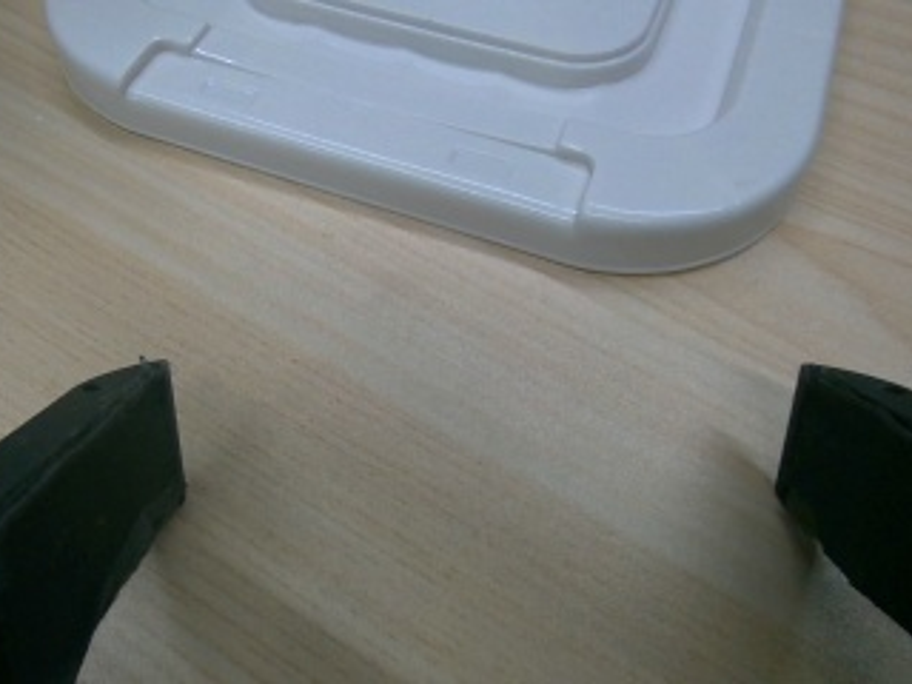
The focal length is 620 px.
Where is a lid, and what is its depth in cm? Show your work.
Position in the image: (491, 115)
Edge pixels: (155, 136), (816, 136)
Span in the image = 816 − 155 = 661 px
Actual span ≈ 12.9 cm
Depth = focal length × actual span ÷ span in the image = 620 × 12.9 ÷ 661 = 12.1 cm
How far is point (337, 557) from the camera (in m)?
0.092
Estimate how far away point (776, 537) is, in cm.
9.3
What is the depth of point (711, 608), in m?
0.089
